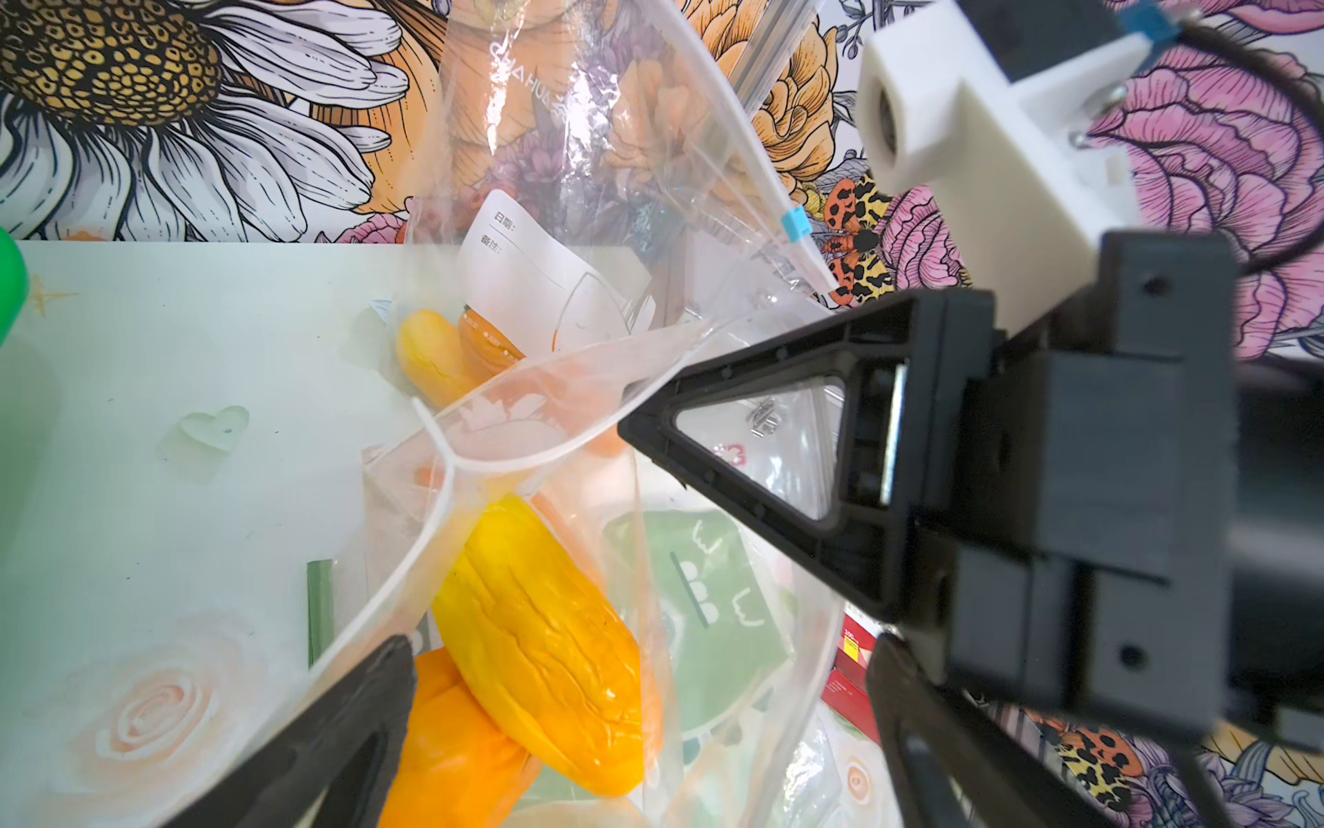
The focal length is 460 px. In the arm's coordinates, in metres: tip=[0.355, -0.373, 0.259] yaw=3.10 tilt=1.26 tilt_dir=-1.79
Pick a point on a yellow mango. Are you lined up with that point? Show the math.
Yellow mango: pixel (540, 642)
Where the gripper would land if lowered vertically: (489, 754)
Offset right in the picture ≈ 0.006 m
Offset up in the picture ≈ 0.031 m
Picture right, in the arm's axes = (cos(yaw), sin(yaw)) = (cos(3.10), sin(3.10)) = (-0.999, 0.042)
Picture up, in the arm's axes = (-sin(yaw), cos(yaw)) = (-0.042, -0.999)
Move = offset right · picture right + offset up · picture up = 0.006 · (-0.999, 0.042) + 0.031 · (-0.042, -0.999) = (-0.007, -0.031) m
New position = tip + move = (0.355, -0.373) + (-0.007, -0.031) = (0.348, -0.404) m
Distance to move = √((-0.007)² + (-0.031)²) = 0.032 m
Lined up (within 0.02 m)? 0.032 ≥ 0.02, so no
